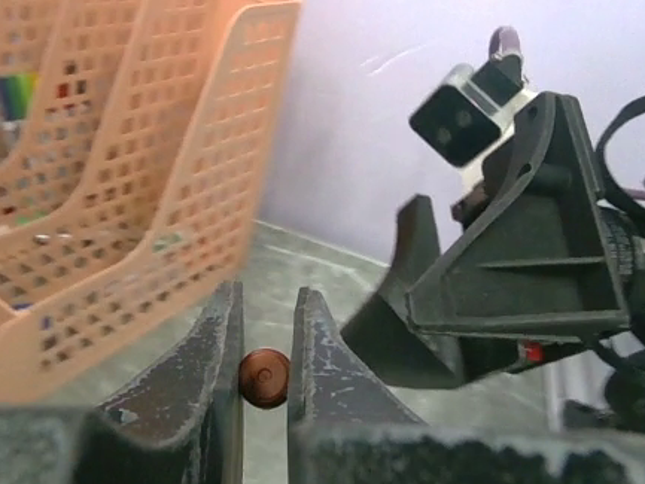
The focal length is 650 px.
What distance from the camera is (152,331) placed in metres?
0.552

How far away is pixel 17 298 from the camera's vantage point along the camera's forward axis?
51.3 centimetres

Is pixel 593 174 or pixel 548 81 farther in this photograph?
pixel 548 81

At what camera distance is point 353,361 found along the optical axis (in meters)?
0.100

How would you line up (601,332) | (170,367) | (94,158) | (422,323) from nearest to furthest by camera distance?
1. (170,367)
2. (422,323)
3. (601,332)
4. (94,158)

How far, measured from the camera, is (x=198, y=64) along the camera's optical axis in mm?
564

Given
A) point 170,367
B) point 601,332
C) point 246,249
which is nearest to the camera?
point 170,367

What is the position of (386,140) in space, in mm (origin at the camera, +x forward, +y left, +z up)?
(722, -71, 114)

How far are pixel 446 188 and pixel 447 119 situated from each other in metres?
0.398

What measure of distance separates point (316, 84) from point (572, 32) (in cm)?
26.6

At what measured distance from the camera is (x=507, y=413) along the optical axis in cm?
57.7

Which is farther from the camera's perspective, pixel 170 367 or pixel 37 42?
pixel 37 42

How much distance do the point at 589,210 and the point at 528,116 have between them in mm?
52

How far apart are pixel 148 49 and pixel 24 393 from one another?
10.88 inches

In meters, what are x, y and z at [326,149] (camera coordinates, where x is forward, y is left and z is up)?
(0.744, -0.005, 0.107)

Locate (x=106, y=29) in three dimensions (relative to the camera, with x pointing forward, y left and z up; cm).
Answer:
(56.0, 19.2, 18.9)

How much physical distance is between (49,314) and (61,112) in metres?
0.218

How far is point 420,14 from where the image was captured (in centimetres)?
64.8

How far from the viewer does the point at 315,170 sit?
76.0 cm

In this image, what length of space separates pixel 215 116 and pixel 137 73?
0.265 ft

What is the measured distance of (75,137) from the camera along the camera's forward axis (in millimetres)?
590

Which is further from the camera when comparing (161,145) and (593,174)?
(161,145)

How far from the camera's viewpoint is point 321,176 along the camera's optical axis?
76.1cm
